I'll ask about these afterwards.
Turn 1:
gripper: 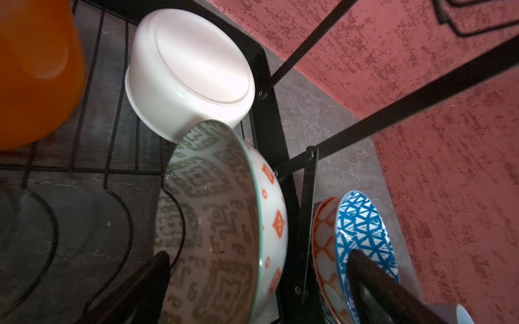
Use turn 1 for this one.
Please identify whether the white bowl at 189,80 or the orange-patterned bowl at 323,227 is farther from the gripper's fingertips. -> The white bowl
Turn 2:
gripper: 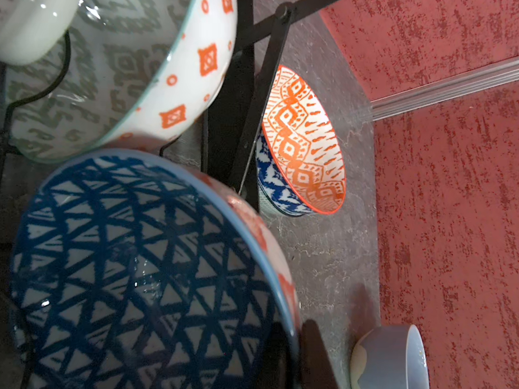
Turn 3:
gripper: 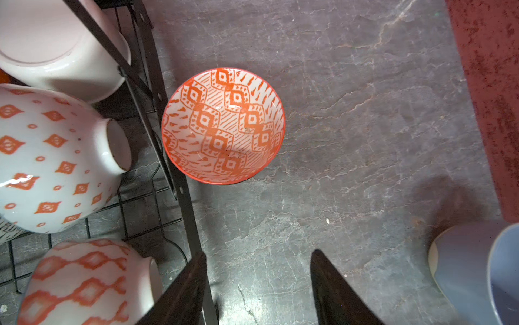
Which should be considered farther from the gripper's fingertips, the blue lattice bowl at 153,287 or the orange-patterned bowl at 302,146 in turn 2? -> The orange-patterned bowl
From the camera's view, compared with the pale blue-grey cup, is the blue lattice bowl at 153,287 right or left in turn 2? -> Left
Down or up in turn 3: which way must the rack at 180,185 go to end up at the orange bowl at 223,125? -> Up
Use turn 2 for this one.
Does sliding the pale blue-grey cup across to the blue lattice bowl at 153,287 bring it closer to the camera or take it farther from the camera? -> Closer
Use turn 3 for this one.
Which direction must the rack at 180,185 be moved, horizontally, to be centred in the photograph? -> Right
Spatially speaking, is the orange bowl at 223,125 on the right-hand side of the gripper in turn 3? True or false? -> False
